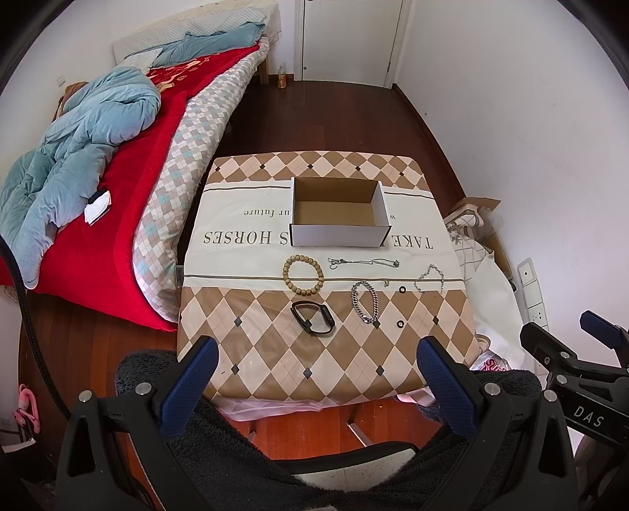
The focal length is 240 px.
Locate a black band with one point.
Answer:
[313,317]

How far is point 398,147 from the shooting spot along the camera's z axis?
1.35m

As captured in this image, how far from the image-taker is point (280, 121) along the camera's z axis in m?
1.39

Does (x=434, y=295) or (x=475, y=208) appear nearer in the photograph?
(x=434, y=295)

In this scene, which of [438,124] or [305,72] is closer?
[438,124]

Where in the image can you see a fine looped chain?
(429, 278)

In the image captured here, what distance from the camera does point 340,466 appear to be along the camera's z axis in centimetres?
31.4

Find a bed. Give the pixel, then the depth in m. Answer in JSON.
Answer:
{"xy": [118, 189], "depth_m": 0.448}

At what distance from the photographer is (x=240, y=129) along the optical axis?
1.34m

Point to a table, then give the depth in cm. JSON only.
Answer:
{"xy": [275, 362], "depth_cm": 36.9}

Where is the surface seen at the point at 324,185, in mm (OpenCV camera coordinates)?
(17, -168, 478)

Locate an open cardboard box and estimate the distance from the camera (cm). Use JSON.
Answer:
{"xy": [338, 214], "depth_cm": 50.3}

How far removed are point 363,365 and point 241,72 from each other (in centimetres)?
135.4

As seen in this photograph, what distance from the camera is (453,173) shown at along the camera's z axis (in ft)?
3.83

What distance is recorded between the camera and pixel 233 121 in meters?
1.39

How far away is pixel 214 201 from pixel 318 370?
42.1 centimetres

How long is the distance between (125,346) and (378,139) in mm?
1793

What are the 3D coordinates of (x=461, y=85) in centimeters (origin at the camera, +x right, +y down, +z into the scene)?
(82.6, -103.2, 89.1)

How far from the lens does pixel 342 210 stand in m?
0.51

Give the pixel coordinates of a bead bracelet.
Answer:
(303, 274)

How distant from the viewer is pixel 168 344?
792 millimetres

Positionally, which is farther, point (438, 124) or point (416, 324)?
point (438, 124)

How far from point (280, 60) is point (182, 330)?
2.26m
